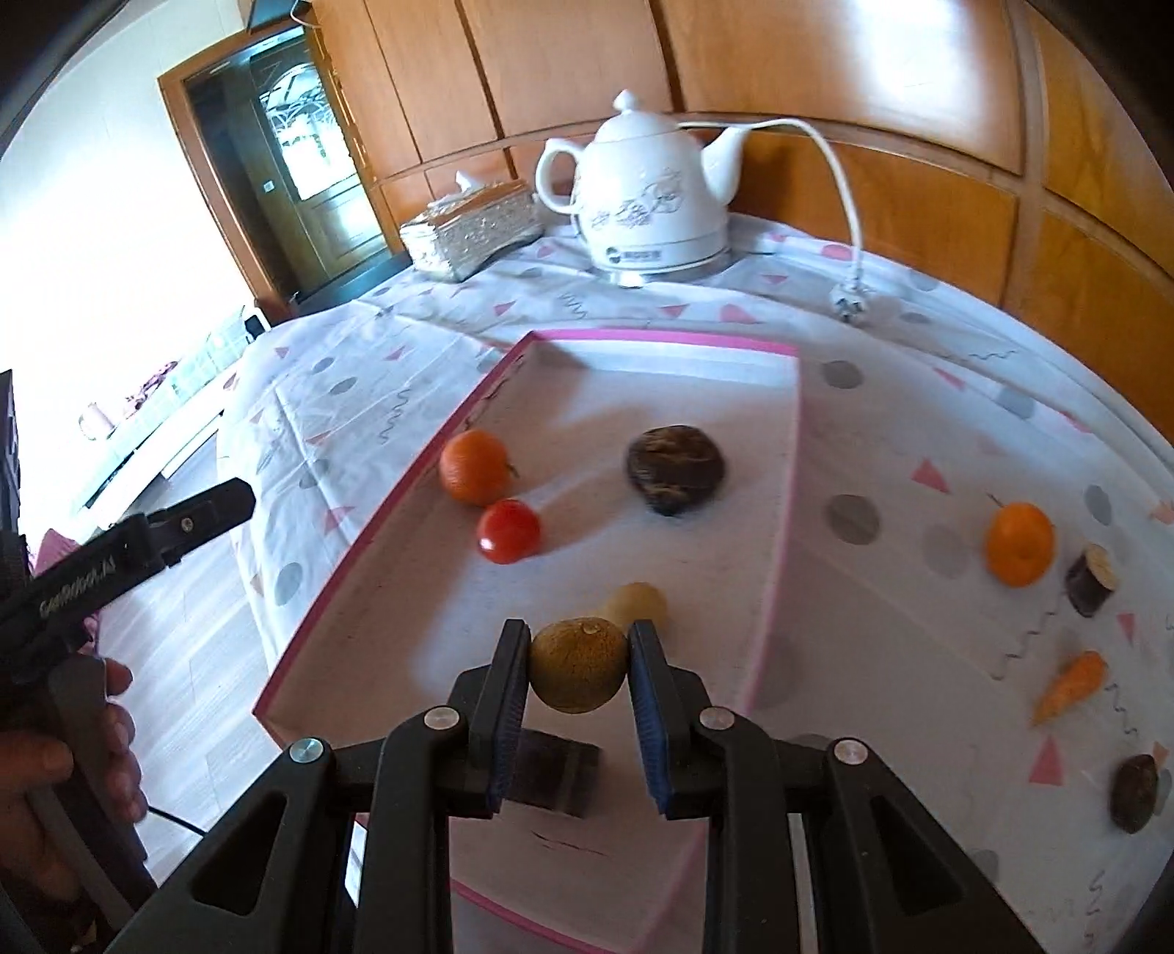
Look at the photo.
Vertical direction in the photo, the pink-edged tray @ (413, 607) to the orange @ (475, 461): up.
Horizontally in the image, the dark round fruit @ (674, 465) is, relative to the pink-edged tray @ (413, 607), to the right.
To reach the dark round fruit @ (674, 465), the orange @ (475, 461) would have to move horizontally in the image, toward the right.
